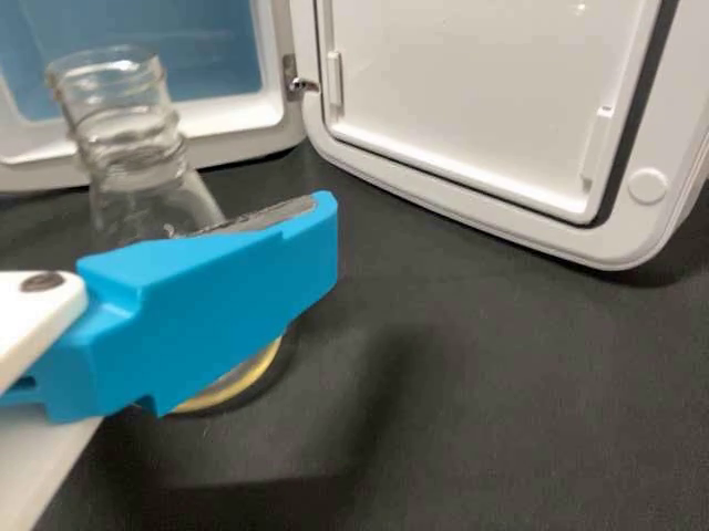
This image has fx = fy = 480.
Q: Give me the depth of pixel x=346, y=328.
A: 239 mm
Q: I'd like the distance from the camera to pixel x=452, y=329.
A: 234 mm
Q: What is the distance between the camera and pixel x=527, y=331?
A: 231 mm
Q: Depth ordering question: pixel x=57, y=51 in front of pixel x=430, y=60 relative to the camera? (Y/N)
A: N
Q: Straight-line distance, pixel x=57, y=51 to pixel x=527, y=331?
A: 516 mm
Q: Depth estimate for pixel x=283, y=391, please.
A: 210 mm
